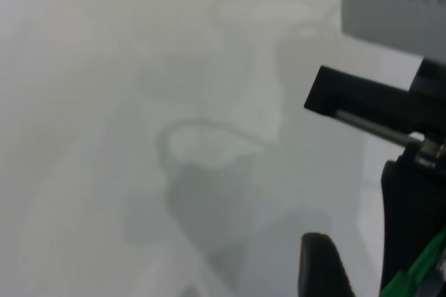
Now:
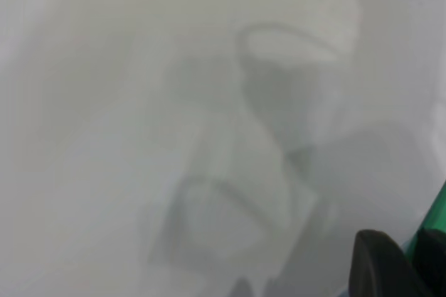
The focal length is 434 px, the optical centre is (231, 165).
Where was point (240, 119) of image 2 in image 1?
[150, 175]
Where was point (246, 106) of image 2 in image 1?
[157, 162]
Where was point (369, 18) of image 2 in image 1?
[281, 66]
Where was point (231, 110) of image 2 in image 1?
[141, 166]
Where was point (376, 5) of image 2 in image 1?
[289, 53]
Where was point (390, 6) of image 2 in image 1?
[302, 54]
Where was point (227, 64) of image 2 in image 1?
[138, 119]
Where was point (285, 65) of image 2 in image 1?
[198, 117]
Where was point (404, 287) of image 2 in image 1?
on the gripper
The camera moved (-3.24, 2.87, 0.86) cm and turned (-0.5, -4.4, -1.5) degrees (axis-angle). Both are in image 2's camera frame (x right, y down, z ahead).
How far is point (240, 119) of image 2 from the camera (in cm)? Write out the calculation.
In image 1: (150, 175)
Lens distortion: small
Corrected for the turn = (150, 175) rotated by (0.5, 4.4, 1.5) degrees = (184, 169)
Shift in x = 184 - 240 = -56 px
Pixels from centre = 184 - 231 = -47 px
Depth = (focal length * move right - pixels from centre * move ahead) / shift = (434 * (-3.24) - (-47) * 0.86) / (-56) = (-1406.16 - (-40.42)) / (-56) = -1365.74 / (-56) = 24.4 cm
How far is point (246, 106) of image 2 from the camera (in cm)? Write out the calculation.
In image 1: (157, 162)
Lens distortion: small
Corrected for the turn = (157, 162) rotated by (0.5, 4.4, 1.5) degrees = (191, 157)
Shift in x = 191 - 246 = -55 px
Pixels from centre = 191 - 231 = -40 px
Depth = (focal length * move right - pixels from centre * move ahead) / shift = (434 * (-3.24) - (-40) * 0.86) / (-55) = (-1406.16 - (-34.4)) / (-55) = -1371.76 / (-55) = 24.9 cm
